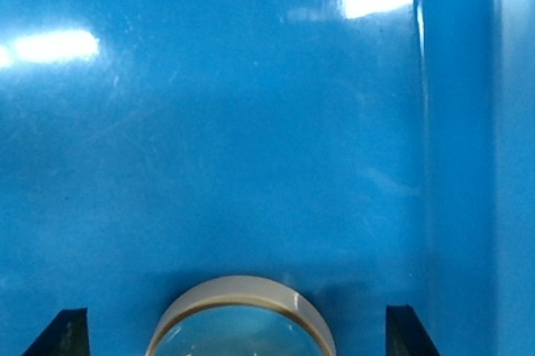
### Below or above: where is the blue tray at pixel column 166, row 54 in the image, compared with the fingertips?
above

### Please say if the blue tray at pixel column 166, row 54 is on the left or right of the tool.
left

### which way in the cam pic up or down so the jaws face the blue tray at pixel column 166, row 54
up

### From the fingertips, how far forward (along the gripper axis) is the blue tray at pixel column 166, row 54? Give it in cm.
approximately 0.7cm

